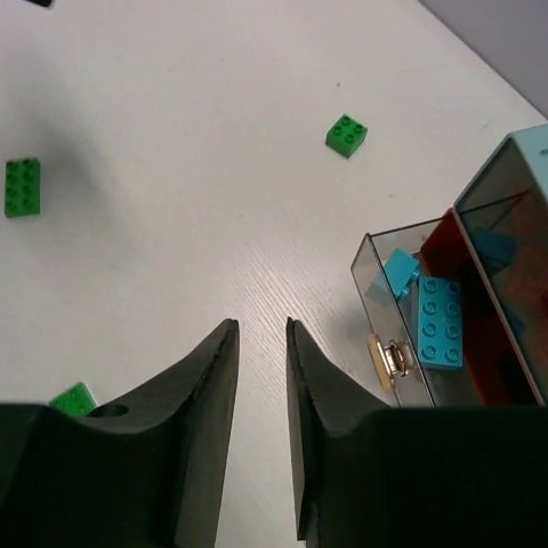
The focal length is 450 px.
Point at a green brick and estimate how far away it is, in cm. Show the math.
Pixel: (347, 134)
Edge pixels: (336, 151), (355, 121)
Size in pixels = √((355 - 336)² + (151 - 121)²) = 36 px
Actual size ≈ 3.7 cm
Depth = focal length × actual size / size in pixels = 450 × 3.7 / 36 = 46.2 cm
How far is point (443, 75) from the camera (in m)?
0.53
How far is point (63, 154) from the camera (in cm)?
48.0
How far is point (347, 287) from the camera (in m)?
0.44
